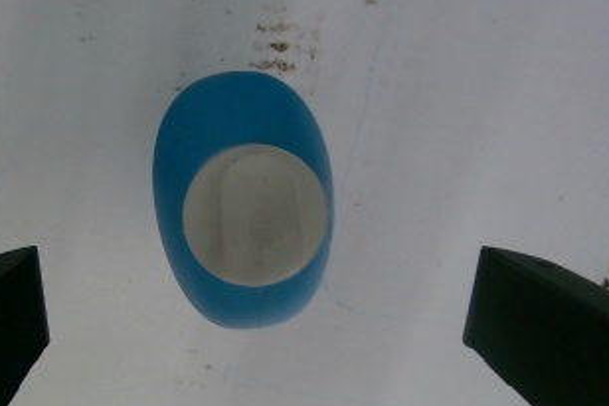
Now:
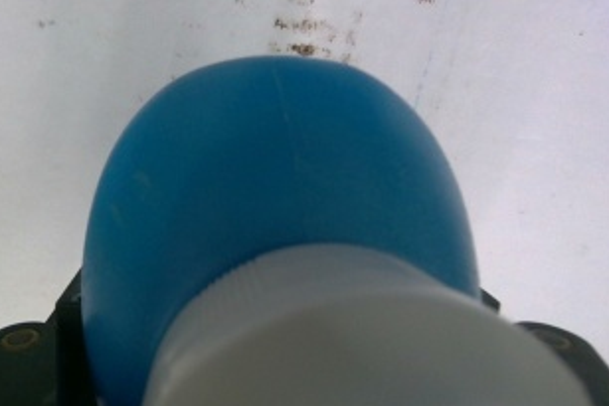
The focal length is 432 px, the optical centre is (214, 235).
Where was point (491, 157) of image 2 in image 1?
[430, 121]
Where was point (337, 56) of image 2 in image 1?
[305, 49]
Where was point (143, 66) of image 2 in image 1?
[160, 66]
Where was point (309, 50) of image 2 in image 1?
[284, 47]
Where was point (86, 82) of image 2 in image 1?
[118, 80]
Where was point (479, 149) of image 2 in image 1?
[420, 115]
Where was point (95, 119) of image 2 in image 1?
[126, 108]
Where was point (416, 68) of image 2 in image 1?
[366, 55]
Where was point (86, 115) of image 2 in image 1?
[119, 105]
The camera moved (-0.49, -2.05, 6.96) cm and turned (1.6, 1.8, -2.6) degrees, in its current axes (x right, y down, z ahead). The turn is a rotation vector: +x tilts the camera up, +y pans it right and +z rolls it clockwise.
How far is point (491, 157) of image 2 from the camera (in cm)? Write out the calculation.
Match in image 1: (430, 121)
Lens distortion: small
Corrected for the turn = (430, 121) rotated by (-1.6, -1.8, 2.6) degrees = (416, 145)
Disparity in x = 416 - 491 = -75 px
Pixels from centre = 416 - 214 = 202 px
Depth = (focal length * move right - pixels from centre * move ahead) / disparity = (432 * (-0.49) - 202 * 6.96) / (-75) = (-211.68 - 1405.92) / (-75) = -1617.6 / (-75) = 21.6 cm
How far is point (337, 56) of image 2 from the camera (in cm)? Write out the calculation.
Match in image 1: (305, 49)
Lens distortion: small
Corrected for the turn = (305, 49) rotated by (-1.6, -1.8, 2.6) degrees = (298, 68)
Disparity in x = 298 - 337 = -39 px
Pixels from centre = 298 - 214 = 84 px
Depth = (focal length * move right - pixels from centre * move ahead) / disparity = (432 * (-0.49) - 84 * 6.96) / (-39) = (-211.68 - 584.64) / (-39) = -796.32 / (-39) = 20.4 cm
